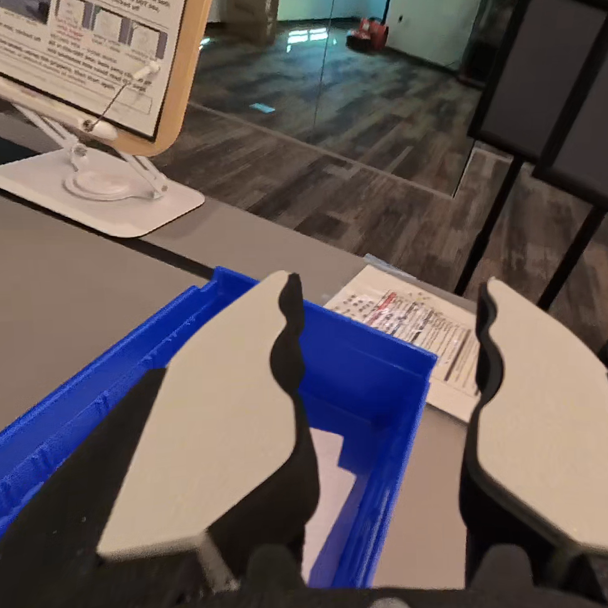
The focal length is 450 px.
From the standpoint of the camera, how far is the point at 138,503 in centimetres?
7.0

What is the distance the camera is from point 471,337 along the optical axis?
557mm

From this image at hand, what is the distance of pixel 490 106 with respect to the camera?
896mm

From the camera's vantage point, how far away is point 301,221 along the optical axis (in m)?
2.214

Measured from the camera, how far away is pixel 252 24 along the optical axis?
16.894 feet

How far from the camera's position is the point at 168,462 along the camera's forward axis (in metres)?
0.076

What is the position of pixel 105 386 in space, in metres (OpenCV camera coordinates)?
(-0.125, 0.055, 0.332)

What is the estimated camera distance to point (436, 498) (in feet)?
1.237

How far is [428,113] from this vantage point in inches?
173.99

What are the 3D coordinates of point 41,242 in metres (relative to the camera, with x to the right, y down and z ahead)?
(-0.283, -0.069, 0.582)

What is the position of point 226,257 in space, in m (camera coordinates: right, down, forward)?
(-0.089, -0.060, 0.615)

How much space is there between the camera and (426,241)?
2.261 metres
